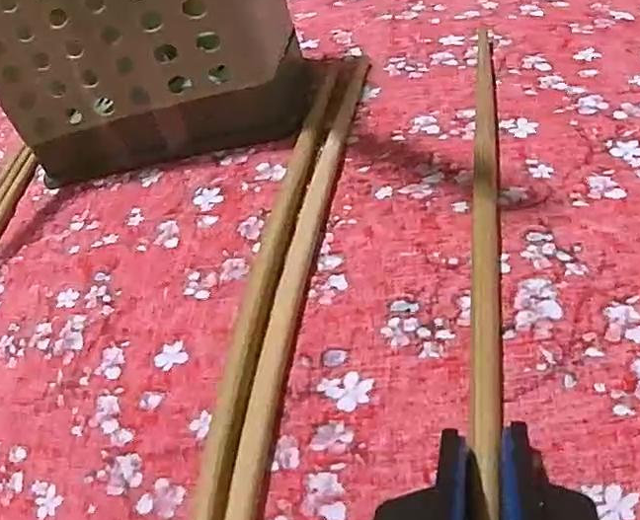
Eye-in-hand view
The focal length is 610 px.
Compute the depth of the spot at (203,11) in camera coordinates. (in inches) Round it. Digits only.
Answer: 8
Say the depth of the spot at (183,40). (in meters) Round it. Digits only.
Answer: 0.21
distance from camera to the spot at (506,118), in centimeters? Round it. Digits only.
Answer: 20
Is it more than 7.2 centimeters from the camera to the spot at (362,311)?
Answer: yes
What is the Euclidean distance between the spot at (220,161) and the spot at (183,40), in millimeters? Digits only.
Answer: 50
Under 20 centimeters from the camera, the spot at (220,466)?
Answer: yes
